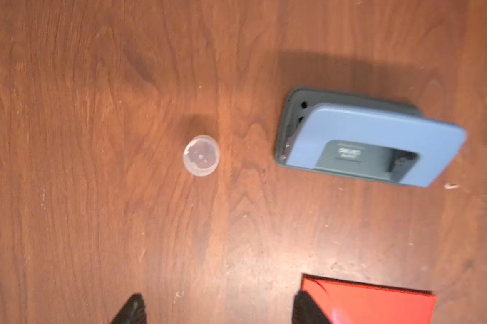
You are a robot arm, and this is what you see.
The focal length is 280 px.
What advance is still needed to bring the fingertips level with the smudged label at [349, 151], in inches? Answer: About 5.0 in
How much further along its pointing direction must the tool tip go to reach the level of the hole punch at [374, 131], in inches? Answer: About 3.7 in
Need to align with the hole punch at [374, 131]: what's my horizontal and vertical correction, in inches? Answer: 3.7 in to the right, then 0.7 in up
